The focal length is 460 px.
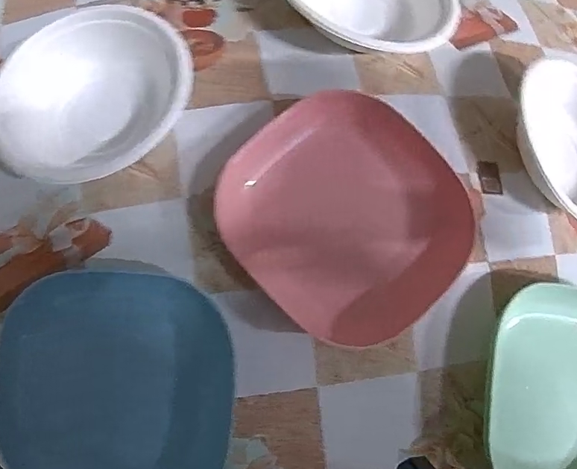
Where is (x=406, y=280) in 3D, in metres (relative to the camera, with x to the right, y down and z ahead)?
(0.076, 0.027, 0.285)

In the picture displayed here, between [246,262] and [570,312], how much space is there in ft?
0.813

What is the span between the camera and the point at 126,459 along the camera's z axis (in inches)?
9.50

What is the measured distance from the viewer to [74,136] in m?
0.283

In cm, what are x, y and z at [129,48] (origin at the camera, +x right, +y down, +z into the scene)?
(-10.2, -13.3, 28.5)

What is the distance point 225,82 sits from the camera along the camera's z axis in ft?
1.018

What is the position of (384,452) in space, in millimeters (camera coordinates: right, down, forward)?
(66, 136, 266)

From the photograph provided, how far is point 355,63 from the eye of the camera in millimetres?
325

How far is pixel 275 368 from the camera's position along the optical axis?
270 millimetres

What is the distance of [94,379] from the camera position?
251 mm

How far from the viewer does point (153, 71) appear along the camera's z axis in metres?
0.287

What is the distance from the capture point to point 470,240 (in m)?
0.278

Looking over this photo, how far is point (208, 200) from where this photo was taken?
28.8 centimetres

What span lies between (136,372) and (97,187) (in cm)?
12.3

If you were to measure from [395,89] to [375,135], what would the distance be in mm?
52

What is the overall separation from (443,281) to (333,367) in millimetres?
87

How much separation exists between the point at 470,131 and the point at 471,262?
0.326 feet

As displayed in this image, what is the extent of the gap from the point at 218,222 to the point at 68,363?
0.419 feet
